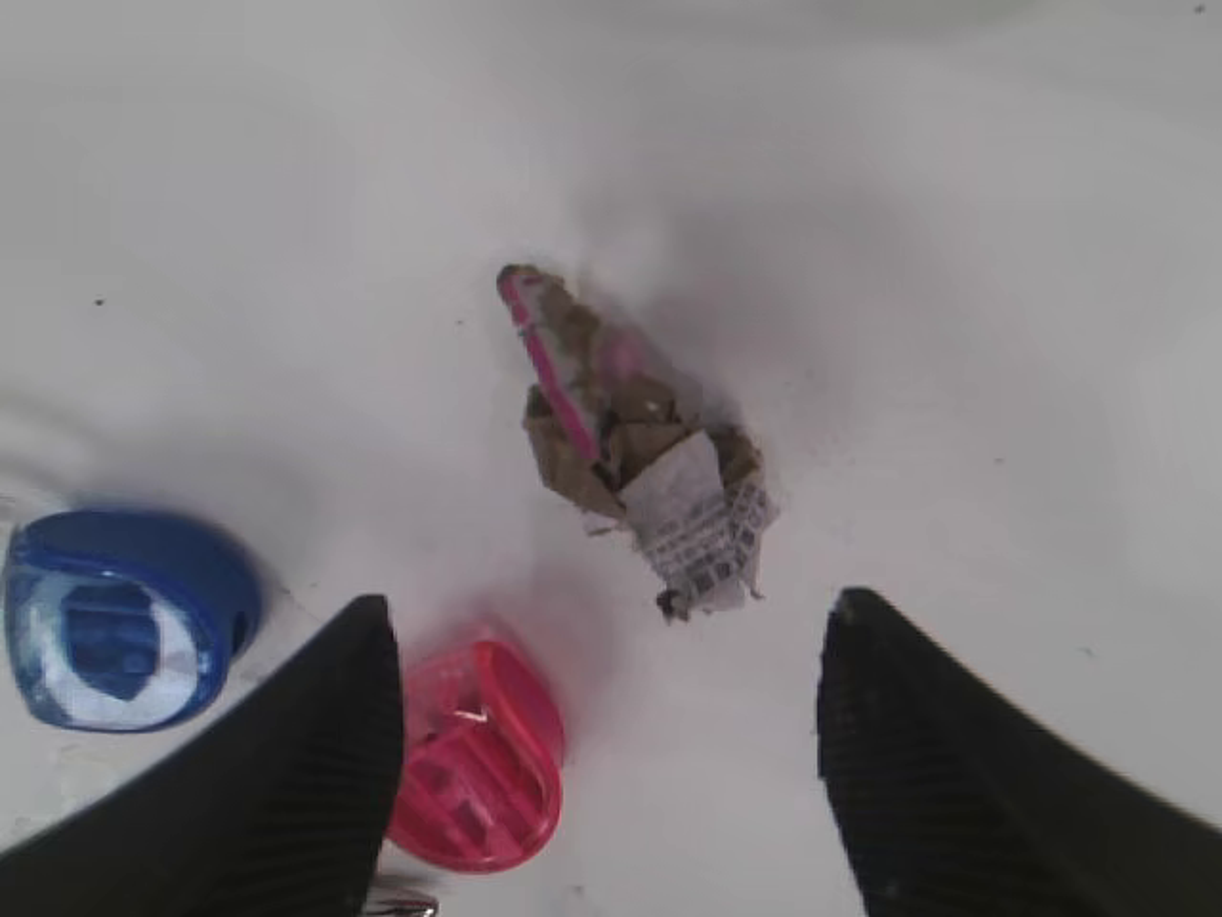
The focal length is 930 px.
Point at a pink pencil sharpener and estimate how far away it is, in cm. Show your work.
Pixel: (478, 755)
Opposite edges: (468, 874), (496, 635)
Span in pixels = √((496 − 468)² + (874 − 635)²) = 241 px
Real span ≈ 4.6 cm
Distance = focal length × real span ÷ span in pixels = 930 × 4.6 ÷ 241 = 17.8 cm
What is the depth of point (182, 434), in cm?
17.0
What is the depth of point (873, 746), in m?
0.100
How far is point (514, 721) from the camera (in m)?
0.170
